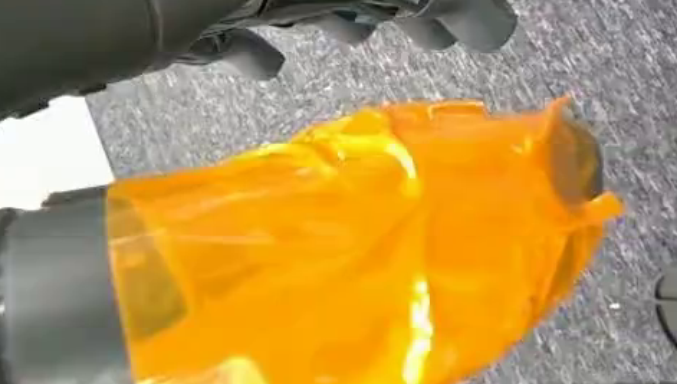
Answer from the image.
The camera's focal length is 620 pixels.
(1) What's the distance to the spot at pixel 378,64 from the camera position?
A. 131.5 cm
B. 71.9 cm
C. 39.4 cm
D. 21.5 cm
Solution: B
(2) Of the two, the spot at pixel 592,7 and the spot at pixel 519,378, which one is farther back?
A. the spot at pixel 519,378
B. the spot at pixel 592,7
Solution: A
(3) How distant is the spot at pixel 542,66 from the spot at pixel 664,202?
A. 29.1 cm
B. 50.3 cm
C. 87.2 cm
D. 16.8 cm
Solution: D
